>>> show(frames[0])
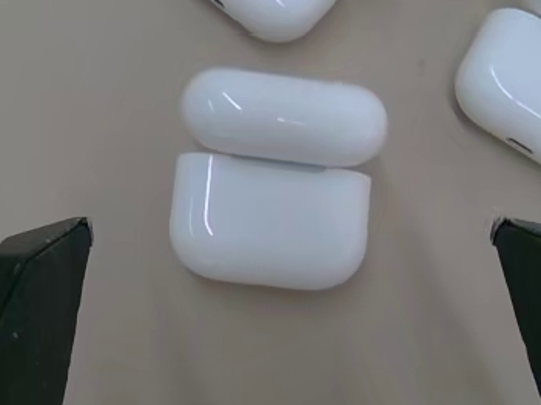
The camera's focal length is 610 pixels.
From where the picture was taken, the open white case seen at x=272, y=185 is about 14.6 centimeters away.
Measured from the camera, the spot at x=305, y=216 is 14.6 centimeters away.
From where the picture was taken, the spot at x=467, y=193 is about 16.0 centimeters away.
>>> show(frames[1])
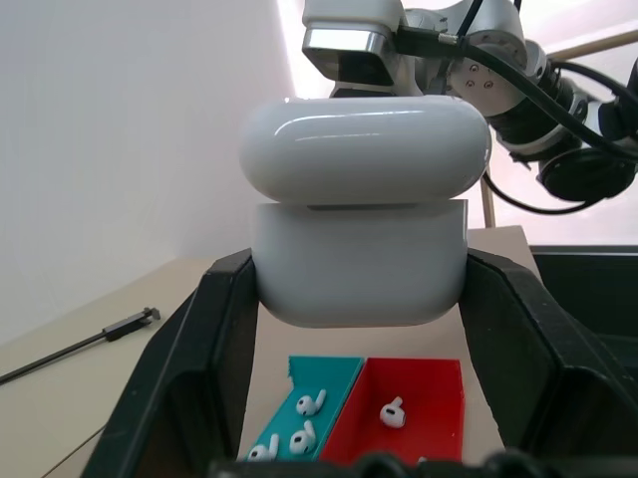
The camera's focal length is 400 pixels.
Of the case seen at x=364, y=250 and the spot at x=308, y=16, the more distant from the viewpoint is the spot at x=308, y=16.
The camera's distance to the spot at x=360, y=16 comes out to 17.2 centimeters.
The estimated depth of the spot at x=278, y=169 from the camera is 7.4 centimeters.
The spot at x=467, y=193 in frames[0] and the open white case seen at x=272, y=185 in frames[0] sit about 5.3 centimeters from each other.
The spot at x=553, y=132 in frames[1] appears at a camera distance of 30.4 centimeters.
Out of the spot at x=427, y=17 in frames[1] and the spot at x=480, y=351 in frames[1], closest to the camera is the spot at x=480, y=351 in frames[1].
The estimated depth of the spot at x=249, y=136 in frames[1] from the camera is 7.4 centimeters.
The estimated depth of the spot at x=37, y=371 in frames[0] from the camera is 7.4 centimeters.
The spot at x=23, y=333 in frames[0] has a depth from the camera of 7.0 centimeters.
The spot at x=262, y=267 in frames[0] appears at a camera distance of 14.2 centimeters.
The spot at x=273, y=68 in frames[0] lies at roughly 16.1 centimeters from the camera.
